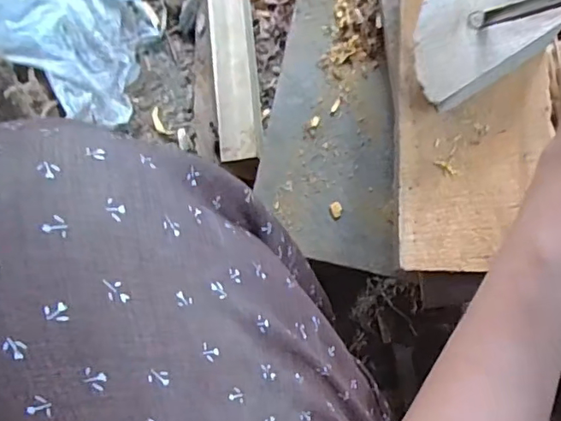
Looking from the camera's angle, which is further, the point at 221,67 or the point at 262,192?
the point at 221,67

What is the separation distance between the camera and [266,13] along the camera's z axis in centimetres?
66.6

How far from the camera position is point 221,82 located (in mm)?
621

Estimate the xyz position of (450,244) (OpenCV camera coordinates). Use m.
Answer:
(0.131, 0.027, 0.403)

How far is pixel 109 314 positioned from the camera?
6.35 inches

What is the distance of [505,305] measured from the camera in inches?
9.90

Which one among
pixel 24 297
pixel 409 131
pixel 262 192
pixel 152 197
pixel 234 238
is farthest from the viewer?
pixel 262 192

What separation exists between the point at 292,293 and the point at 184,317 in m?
0.066

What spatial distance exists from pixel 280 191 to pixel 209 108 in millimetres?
162

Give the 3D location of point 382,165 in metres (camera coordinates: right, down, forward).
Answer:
(0.098, -0.042, 0.508)

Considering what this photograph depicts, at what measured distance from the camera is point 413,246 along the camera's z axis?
0.407m

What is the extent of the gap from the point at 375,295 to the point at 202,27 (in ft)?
1.225

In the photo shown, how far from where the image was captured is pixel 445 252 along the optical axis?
403mm

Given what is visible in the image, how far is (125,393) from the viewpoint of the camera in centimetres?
16.3

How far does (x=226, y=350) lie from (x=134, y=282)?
0.041 m

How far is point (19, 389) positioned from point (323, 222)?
0.370 metres

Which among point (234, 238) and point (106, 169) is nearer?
point (106, 169)

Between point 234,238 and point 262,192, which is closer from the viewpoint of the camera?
point 234,238

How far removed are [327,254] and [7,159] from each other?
1.178 feet

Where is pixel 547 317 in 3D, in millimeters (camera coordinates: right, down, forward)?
(131, 52, 250)

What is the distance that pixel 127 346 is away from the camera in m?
0.163

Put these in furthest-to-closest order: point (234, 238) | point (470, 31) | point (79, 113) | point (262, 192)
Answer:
point (79, 113), point (262, 192), point (470, 31), point (234, 238)

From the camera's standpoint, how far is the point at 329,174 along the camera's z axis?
0.511 metres
